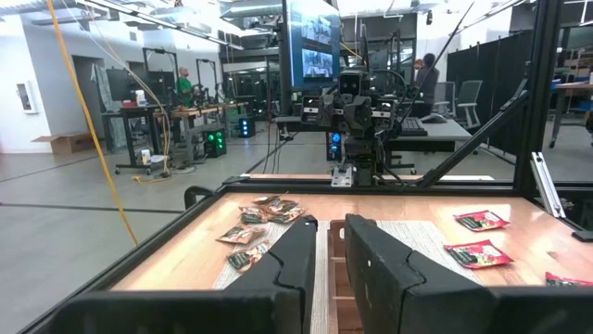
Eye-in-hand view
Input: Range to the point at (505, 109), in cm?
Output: 65.9
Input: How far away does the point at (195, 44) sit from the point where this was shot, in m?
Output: 5.578
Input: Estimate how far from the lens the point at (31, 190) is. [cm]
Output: 394.9
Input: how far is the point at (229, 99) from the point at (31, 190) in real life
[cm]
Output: 327.2
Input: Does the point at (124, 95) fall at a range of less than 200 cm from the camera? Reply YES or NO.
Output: NO.
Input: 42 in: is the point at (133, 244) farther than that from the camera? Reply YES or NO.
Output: YES.
